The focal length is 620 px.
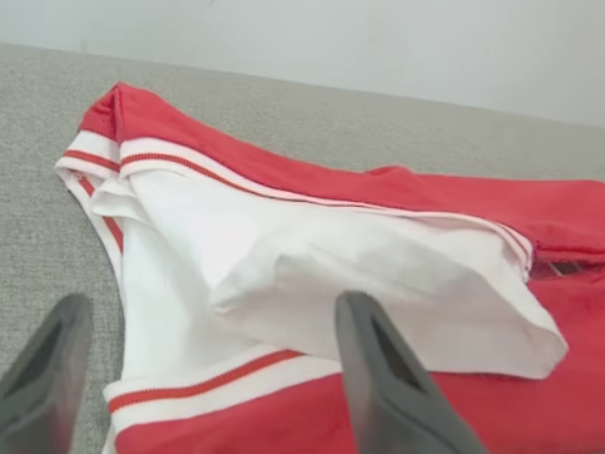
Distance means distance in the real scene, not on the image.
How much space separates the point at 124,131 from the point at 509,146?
0.29 meters

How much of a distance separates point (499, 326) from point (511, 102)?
2.143 feet

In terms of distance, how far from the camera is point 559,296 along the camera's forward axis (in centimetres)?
25.1

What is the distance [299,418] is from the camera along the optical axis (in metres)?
0.16

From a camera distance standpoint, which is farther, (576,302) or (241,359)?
(576,302)

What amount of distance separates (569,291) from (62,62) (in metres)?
0.28

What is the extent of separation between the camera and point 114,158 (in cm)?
21.8

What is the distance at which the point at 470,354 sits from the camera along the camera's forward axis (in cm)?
19.2

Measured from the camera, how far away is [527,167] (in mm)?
404

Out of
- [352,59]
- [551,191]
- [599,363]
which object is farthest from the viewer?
[352,59]

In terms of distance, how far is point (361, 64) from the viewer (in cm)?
68.9

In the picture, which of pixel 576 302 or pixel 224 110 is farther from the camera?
pixel 224 110

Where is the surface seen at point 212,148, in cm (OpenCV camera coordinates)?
(-3.4, -2.9, 22.6)

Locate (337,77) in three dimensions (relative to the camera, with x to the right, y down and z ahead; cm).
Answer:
(3.4, -16.3, 68.7)

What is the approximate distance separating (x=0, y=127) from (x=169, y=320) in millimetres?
138

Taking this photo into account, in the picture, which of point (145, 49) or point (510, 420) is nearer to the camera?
point (510, 420)

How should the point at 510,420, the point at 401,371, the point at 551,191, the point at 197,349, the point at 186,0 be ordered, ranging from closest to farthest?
the point at 401,371 < the point at 197,349 < the point at 510,420 < the point at 551,191 < the point at 186,0

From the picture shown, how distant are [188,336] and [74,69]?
22.5 cm

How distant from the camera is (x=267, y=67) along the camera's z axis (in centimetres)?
64.9

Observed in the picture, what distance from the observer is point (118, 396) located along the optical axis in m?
0.14

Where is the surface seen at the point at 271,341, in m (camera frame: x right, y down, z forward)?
(-0.009, 0.032, 0.170)

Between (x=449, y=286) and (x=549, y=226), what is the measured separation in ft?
0.44

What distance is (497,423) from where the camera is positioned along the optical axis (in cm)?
18.9
